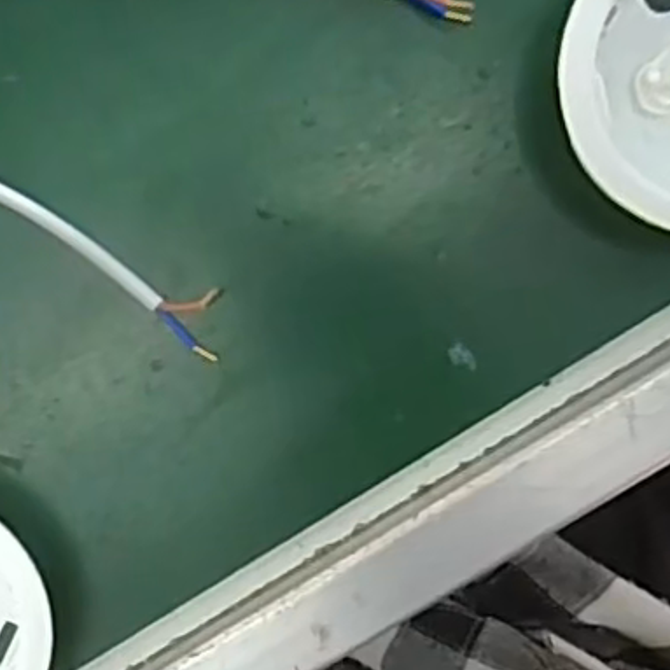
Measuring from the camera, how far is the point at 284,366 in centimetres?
26.5

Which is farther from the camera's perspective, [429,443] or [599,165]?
[429,443]

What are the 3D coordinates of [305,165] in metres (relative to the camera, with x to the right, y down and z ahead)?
(-0.008, -0.042, 0.261)

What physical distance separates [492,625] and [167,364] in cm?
17.6

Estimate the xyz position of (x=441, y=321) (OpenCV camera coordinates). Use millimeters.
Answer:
(26, -3, 266)

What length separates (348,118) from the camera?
0.260 meters

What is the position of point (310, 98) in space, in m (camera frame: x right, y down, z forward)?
(-0.007, -0.058, 0.258)

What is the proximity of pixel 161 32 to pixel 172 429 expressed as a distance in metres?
0.101

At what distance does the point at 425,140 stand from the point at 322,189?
28 millimetres

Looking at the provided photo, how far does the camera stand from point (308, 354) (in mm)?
265

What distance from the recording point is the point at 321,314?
26.5 centimetres

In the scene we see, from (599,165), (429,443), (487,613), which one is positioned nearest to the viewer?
(599,165)

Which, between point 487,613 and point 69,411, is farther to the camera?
point 487,613

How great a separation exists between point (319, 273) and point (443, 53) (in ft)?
0.201

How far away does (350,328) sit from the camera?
0.871 feet

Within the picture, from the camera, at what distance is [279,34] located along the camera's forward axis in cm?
25.7

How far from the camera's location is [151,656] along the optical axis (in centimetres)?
26.6

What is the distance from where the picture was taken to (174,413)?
262 millimetres

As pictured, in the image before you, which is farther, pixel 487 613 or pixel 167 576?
pixel 487 613

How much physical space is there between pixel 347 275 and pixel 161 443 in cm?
6.5

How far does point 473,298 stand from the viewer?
26.6 cm

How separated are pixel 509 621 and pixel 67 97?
238 mm

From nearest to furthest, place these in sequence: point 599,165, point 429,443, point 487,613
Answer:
1. point 599,165
2. point 429,443
3. point 487,613
